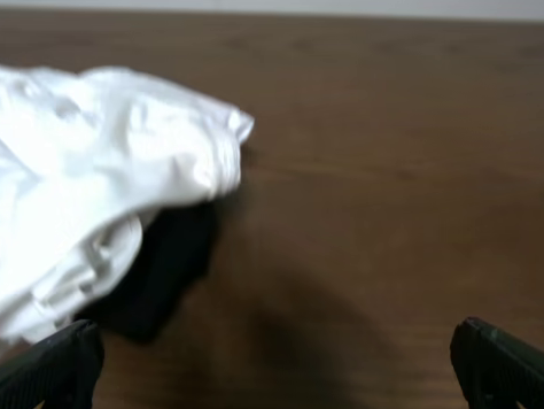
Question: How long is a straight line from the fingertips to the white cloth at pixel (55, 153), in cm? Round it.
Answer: The fingertips are 19 centimeters from the white cloth at pixel (55, 153).

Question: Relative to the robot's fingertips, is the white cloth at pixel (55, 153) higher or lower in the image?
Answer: The white cloth at pixel (55, 153) is higher in the image.

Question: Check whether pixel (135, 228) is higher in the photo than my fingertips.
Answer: Yes.

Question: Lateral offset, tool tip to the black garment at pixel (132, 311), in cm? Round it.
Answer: Approximately 8 centimeters left.

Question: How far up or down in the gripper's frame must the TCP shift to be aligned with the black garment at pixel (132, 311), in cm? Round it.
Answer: The up/down offset of the black garment at pixel (132, 311) from the tool axis, in the gripper's frame, is 7 centimeters down.

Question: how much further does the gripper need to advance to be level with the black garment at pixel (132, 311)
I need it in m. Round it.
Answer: 0.09 meters more.

